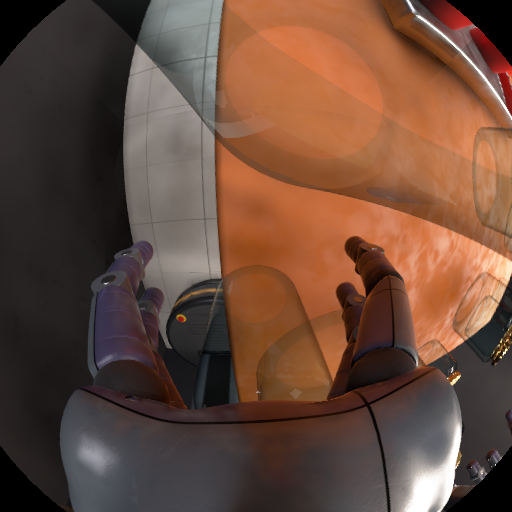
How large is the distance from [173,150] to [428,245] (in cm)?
101.0

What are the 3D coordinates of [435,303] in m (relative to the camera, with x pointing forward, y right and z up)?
(0.266, 0.374, -0.099)

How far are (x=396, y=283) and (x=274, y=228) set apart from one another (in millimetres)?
138

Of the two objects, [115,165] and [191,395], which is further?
[191,395]

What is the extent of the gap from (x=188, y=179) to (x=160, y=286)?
65.3 cm

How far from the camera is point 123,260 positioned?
0.316 feet

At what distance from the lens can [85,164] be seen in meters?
0.50

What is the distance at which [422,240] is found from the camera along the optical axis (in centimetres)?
20.8

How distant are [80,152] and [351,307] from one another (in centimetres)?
94.0

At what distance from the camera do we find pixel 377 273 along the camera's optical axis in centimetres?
8.4

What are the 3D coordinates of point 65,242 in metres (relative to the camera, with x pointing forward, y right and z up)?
(0.445, -0.683, 0.048)

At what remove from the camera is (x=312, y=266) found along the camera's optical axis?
0.21 metres

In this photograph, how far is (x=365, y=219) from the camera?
0.635ft

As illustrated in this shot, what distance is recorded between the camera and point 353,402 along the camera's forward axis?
0.090 feet

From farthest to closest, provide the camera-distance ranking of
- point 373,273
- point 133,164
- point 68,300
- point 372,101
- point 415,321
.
point 133,164
point 68,300
point 415,321
point 372,101
point 373,273

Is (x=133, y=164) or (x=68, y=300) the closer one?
(x=68, y=300)

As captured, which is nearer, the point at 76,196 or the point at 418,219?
the point at 418,219

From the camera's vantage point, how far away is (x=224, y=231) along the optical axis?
0.19 meters

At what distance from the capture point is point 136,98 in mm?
632

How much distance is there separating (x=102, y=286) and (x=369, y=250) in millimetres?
154

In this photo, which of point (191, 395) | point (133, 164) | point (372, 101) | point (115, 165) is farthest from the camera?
point (191, 395)

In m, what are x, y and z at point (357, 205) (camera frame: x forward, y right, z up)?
(0.187, 0.112, 0.056)

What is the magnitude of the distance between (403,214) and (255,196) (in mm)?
191
